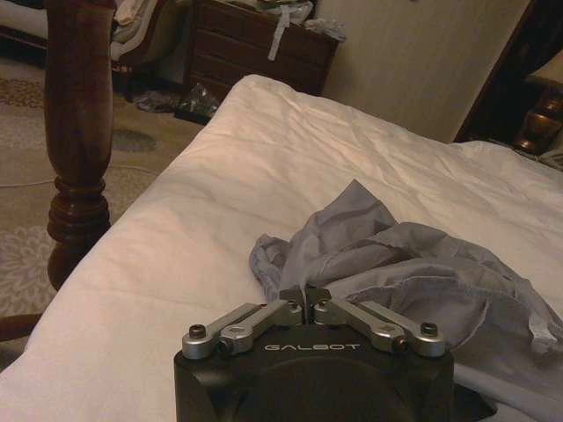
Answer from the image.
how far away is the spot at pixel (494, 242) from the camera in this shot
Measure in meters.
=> 0.71 m
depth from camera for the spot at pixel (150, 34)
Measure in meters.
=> 2.55 m
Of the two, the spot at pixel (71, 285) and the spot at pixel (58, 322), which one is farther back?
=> the spot at pixel (71, 285)
